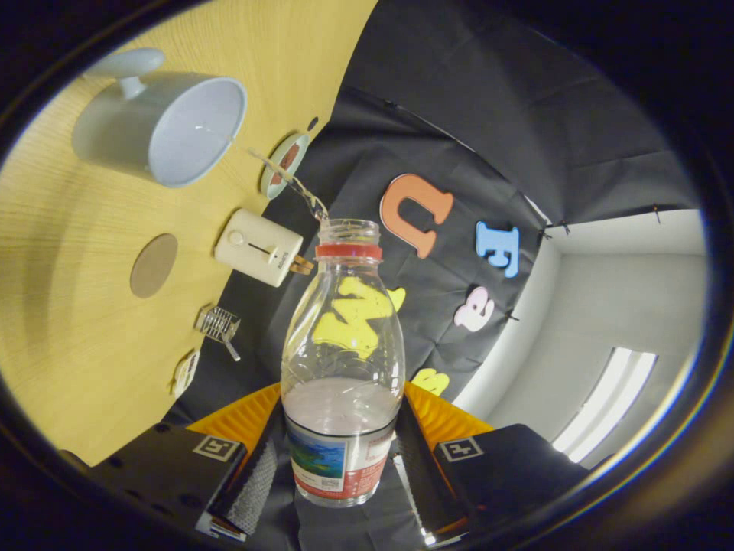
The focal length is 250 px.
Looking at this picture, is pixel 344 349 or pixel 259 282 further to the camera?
pixel 259 282

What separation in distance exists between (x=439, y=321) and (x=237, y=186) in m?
1.012

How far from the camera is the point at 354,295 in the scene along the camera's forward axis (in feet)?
0.343

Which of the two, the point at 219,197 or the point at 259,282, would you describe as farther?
the point at 259,282

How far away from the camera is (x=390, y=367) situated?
101mm

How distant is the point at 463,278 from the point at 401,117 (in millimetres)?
861

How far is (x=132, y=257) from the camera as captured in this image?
0.587 ft

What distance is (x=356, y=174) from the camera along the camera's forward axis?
0.830 m

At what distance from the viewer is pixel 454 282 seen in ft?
3.590

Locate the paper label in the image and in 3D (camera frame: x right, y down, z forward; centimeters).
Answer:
(334, 464), at (-1.2, 10.2, 8.5)

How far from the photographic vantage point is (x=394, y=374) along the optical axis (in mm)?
102

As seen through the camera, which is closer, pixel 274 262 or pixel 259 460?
pixel 259 460

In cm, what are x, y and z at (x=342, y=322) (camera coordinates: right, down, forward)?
(-1.0, 2.2, 10.0)

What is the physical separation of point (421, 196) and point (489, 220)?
0.424m

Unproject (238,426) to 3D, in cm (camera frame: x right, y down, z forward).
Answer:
(-5.3, 7.3, 7.7)

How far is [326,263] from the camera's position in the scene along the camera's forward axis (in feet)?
0.361

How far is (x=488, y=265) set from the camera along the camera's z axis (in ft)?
3.798

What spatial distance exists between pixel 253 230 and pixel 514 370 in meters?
2.543

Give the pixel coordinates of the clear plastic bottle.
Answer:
[342, 360]

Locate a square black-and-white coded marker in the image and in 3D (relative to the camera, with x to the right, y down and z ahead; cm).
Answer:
[217, 448], at (-4.8, 6.7, 5.3)
